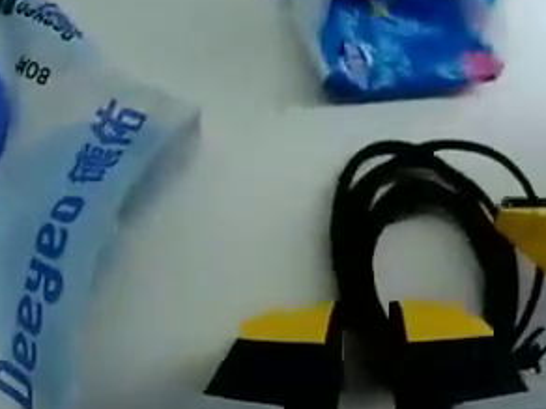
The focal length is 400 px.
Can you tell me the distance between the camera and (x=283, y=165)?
0.144m

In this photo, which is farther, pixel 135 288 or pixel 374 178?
pixel 374 178

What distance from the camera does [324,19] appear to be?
14.6 cm

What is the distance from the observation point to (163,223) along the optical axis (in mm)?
122

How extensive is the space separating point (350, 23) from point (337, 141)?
0.054 metres

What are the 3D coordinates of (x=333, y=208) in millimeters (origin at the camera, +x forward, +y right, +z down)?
(144, 22, 1)

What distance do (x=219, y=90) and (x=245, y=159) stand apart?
0.089 ft

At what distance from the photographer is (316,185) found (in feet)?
0.483

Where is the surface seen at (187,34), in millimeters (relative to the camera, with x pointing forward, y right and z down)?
(139, -34, -62)

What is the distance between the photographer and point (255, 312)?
0.127 m

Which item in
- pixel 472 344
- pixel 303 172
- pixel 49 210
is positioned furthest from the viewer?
pixel 303 172

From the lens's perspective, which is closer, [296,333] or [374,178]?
[296,333]

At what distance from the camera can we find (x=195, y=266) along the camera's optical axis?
0.405 feet

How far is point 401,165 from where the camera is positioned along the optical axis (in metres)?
0.159

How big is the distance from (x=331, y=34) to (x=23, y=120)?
12.1cm

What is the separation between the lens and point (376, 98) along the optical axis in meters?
0.169

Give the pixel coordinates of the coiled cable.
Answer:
(436, 234)

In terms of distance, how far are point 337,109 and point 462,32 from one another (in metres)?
0.106
